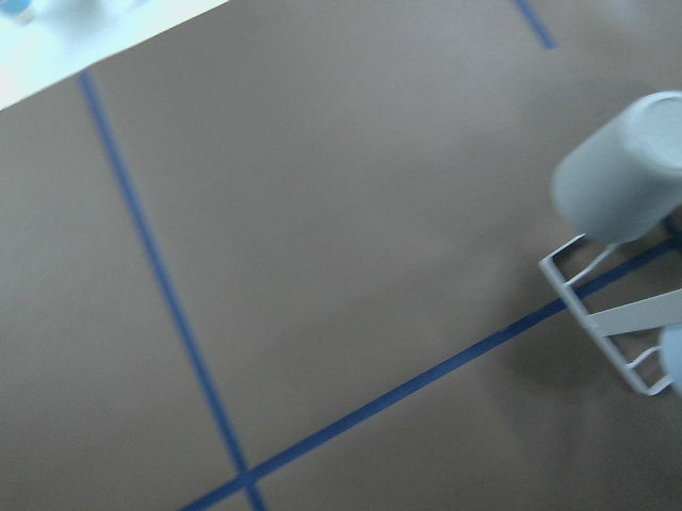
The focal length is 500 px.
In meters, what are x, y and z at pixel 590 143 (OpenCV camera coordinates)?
(0.155, -0.072, 0.308)

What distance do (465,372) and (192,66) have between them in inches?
14.73

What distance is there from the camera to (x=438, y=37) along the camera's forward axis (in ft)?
1.537

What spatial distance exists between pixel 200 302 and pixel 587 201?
1.006 ft

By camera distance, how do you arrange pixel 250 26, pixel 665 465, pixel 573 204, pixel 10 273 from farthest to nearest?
pixel 250 26, pixel 10 273, pixel 665 465, pixel 573 204

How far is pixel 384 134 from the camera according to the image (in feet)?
1.478

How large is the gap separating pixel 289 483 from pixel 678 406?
31.2 cm

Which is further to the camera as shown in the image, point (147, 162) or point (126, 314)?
point (147, 162)

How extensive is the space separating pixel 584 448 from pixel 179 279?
1.172ft

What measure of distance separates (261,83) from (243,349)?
247mm

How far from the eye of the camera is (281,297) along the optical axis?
1.385ft

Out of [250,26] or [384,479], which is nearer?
[384,479]

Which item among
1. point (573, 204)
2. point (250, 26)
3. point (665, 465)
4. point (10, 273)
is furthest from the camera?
point (250, 26)

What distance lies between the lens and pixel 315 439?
39.6 centimetres

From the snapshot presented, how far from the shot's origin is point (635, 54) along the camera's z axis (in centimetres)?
45.6

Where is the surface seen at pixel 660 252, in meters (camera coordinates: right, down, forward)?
(0.268, -0.005, 0.416)

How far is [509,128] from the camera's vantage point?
0.447m

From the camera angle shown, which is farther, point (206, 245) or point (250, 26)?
point (250, 26)

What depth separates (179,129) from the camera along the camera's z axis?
18.10 inches

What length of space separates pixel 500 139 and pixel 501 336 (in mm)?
175

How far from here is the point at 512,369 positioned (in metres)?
0.401

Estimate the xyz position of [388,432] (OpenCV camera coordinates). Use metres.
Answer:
(0.037, 0.139, 0.395)

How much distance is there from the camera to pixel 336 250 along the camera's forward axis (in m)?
0.429
